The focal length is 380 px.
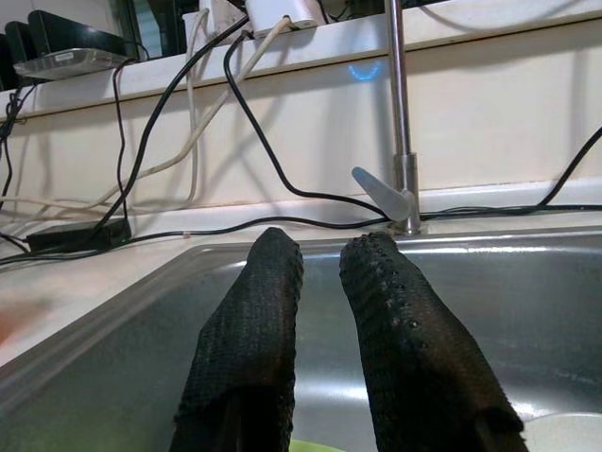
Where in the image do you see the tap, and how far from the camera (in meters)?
[401, 180], 0.398 meters

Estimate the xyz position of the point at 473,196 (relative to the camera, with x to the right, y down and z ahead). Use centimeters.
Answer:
(20.1, -3.5, 43.9)

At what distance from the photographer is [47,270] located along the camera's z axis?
0.47m

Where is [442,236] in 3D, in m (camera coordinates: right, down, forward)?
(0.145, 0.011, 0.386)

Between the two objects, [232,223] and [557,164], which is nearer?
[557,164]

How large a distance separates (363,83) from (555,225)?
0.845ft

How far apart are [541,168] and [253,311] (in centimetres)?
45.7

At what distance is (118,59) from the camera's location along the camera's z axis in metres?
0.49

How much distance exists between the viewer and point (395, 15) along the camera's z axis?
0.35 meters

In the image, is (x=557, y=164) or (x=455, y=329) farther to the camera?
(x=557, y=164)

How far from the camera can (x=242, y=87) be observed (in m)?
0.48

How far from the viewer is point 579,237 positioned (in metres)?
0.34

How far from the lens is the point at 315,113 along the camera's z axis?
18.28 inches

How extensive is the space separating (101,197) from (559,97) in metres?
0.59

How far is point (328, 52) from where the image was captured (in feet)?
1.36

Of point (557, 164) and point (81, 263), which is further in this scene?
point (81, 263)

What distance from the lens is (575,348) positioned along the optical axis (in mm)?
345
